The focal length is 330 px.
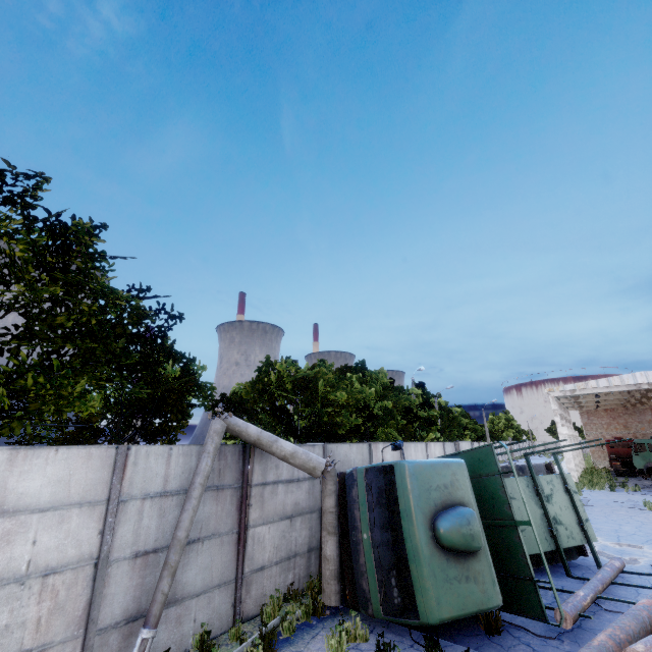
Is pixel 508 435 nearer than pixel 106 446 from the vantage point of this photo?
No

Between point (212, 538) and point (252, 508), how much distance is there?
1.05 meters

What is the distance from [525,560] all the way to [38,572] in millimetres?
8795

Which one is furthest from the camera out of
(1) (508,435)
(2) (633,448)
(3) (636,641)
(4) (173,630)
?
(1) (508,435)

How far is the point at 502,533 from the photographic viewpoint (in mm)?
7320

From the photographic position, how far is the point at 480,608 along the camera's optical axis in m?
6.18

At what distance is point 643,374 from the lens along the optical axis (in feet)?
87.7

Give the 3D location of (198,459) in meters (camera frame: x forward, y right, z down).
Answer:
(7.25, -2.84, 2.98)

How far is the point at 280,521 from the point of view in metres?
8.48

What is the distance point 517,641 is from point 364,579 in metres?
3.08

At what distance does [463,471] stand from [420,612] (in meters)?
2.84

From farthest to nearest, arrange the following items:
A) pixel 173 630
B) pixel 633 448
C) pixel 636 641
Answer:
pixel 633 448
pixel 173 630
pixel 636 641

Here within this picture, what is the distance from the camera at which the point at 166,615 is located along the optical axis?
6102 millimetres

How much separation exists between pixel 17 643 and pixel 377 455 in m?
10.6

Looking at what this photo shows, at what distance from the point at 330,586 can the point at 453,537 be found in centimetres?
324

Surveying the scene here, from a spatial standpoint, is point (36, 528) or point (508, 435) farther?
point (508, 435)

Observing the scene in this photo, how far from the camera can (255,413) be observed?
14.4 meters

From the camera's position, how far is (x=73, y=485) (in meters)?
5.55

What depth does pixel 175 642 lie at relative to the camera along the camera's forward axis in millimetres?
6125

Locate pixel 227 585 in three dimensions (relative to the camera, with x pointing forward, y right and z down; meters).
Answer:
(7.14, -2.15, 5.68)

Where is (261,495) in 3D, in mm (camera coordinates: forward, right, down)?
(8141, -1615, 4236)

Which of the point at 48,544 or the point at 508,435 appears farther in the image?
the point at 508,435

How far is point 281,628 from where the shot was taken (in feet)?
22.7
